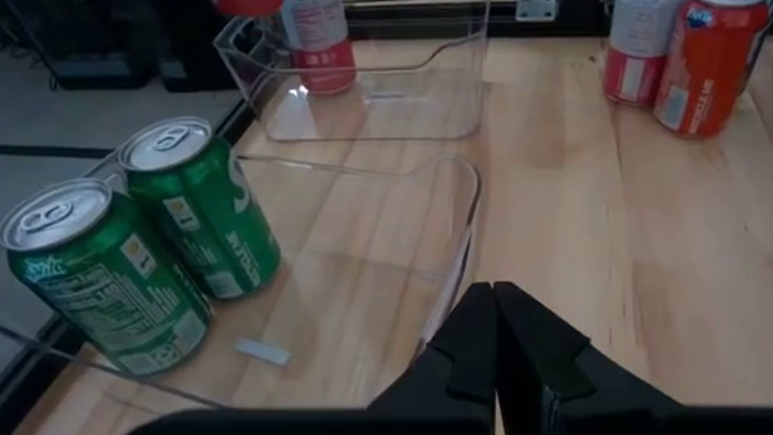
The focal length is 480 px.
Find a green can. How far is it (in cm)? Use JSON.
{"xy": [91, 261], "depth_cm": 24.1}
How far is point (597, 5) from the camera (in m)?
0.60
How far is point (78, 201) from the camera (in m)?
0.25
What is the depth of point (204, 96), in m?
2.41
